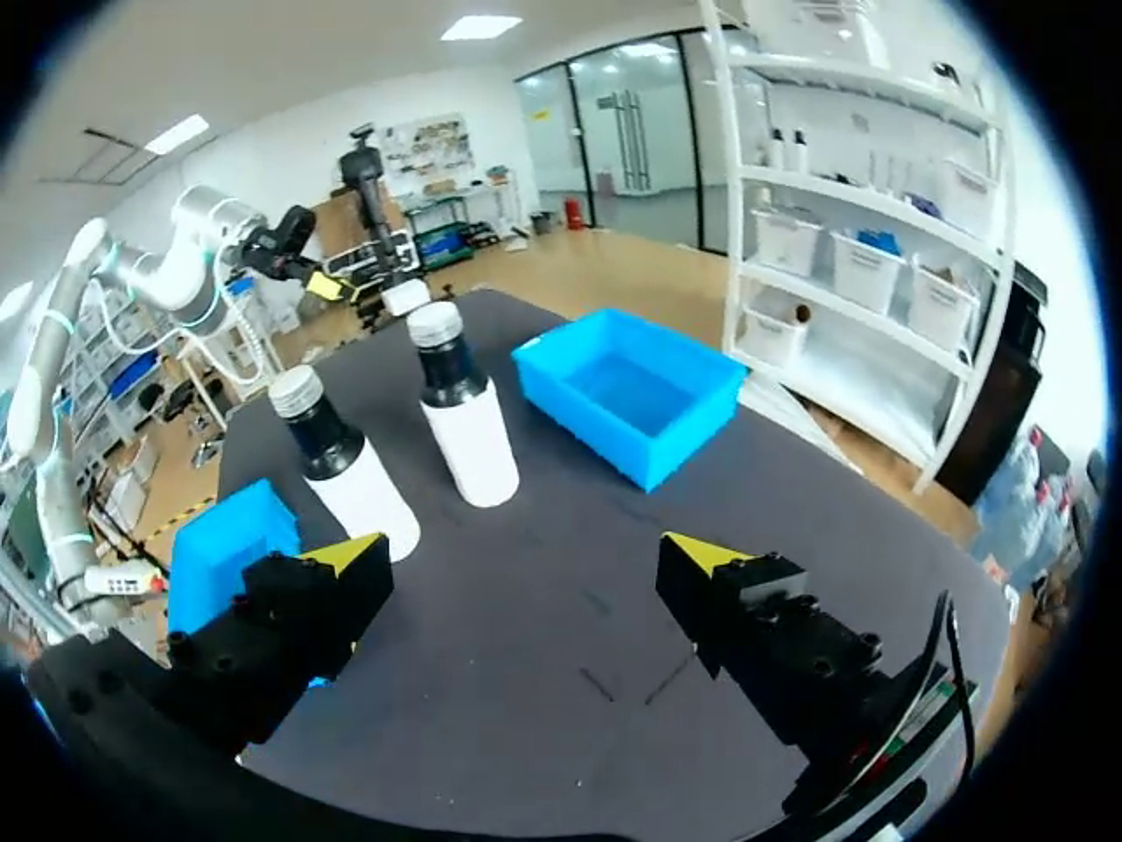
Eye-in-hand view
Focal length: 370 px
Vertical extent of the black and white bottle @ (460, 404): 0.196 m
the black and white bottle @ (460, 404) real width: 0.059 m
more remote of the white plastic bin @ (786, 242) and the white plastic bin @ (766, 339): the white plastic bin @ (766, 339)
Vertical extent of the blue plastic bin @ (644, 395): 0.074 m
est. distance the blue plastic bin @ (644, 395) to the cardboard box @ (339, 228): 3.997 m
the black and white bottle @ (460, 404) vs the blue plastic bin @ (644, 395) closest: the black and white bottle
